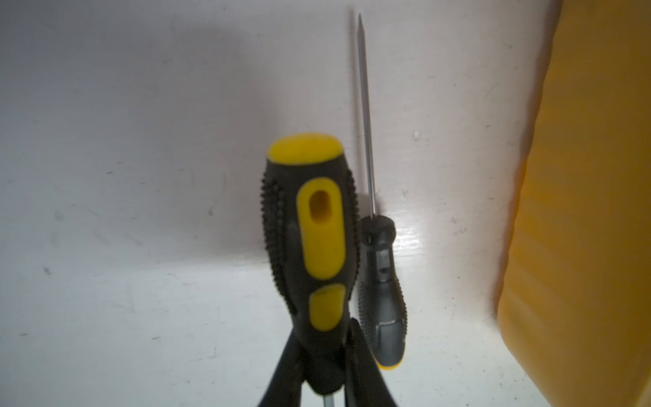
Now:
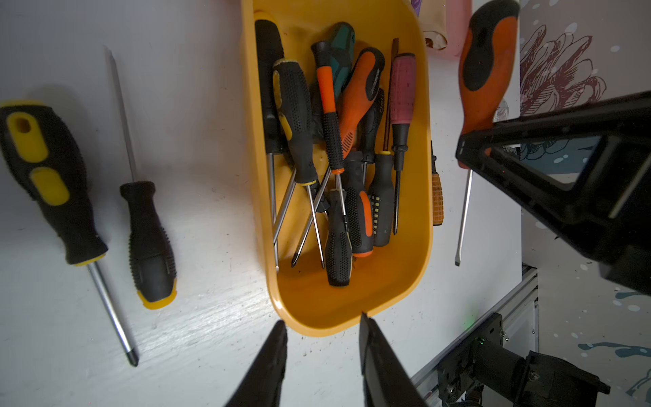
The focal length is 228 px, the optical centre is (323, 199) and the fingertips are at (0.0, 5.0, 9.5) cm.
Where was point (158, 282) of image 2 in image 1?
[393, 349]
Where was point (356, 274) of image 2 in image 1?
out of view
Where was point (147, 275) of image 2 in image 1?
[383, 341]
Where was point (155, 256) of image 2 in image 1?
[392, 324]
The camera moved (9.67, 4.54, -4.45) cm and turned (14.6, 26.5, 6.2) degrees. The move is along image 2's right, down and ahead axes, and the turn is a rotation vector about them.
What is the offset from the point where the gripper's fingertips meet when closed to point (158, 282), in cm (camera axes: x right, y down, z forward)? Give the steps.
Same point in image 1: (393, 349)
Lens distortion: small
Corrected for the turn = (393, 349) rotated by (-14.6, -26.5, -6.2) degrees = (310, 434)
Disparity in x = 310 - 158 = 152 px
Pixels from centre = 310 - 323 = -13 px
Depth = (focal length × move right - pixels from centre × move ahead) / disparity = (228 × 9.67 - (-13) × (-4.45)) / 152 = (2204.76 - 57.85) / 152 = 2146.91 / 152 = 14.1 cm
Right of the camera ≈ -10.2 cm
Down from the camera ≈ 4.8 cm
From the fingertips = (right, down, depth) - fingertips = (-10.2, 4.8, 14.1) - (0.0, 5.0, 9.5) = (-10.2, -0.2, 4.6) cm
If I closed now, would that point be between the fingertips? no
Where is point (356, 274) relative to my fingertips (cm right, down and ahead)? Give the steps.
Same point in image 1: out of view, so can't triangulate
Estimated depth ≈ 21.8 cm
Right of the camera ≈ 3.1 cm
Down from the camera ≈ 6.7 cm
From the fingertips = (right, down, depth) - fingertips = (3.1, 6.7, 21.8) - (0.0, 5.0, 9.5) = (3.1, 1.7, 12.3) cm
If I closed now, would that point be between the fingertips? no
